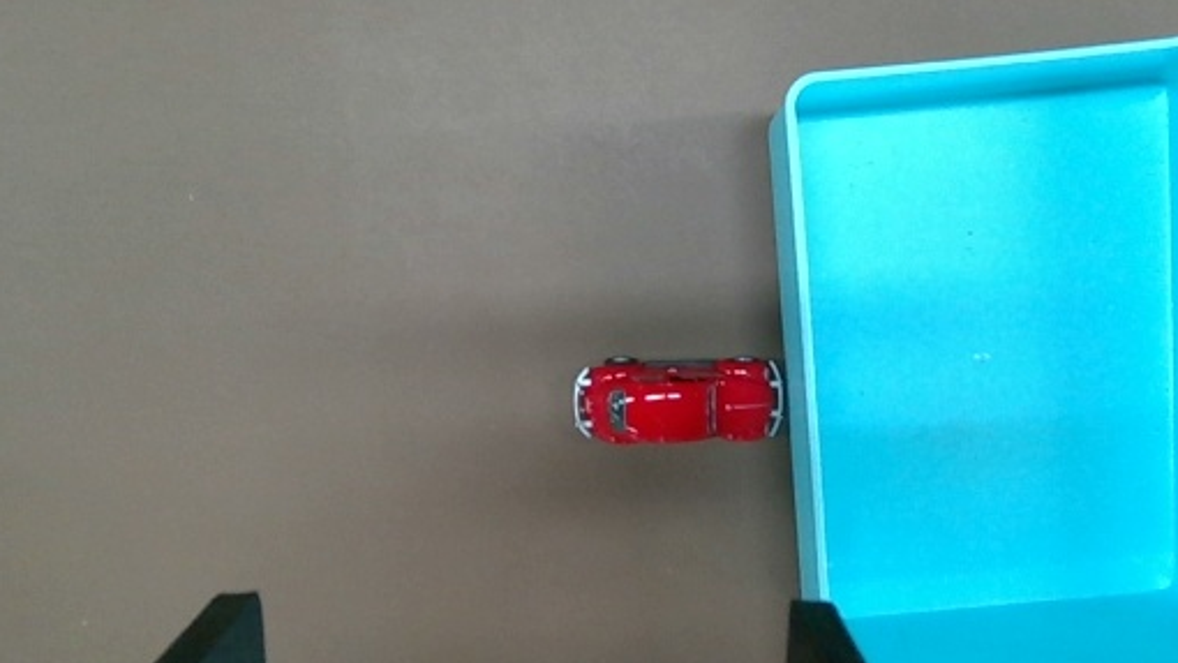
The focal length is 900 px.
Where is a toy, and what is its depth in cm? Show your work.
Pixel: (677, 400)
Opposite edges: (677, 361), (677, 442)
Apparent size = 442 - 361 = 81 px
Actual size ≈ 4.4 cm
Depth = focal length * actual size / apparent size = 900 * 4.4 / 81 = 48.9 cm
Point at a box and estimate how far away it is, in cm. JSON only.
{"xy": [1003, 340], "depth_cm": 50.8}
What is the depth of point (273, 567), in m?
0.536
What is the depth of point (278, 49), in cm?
50.1
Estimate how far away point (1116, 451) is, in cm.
51.4
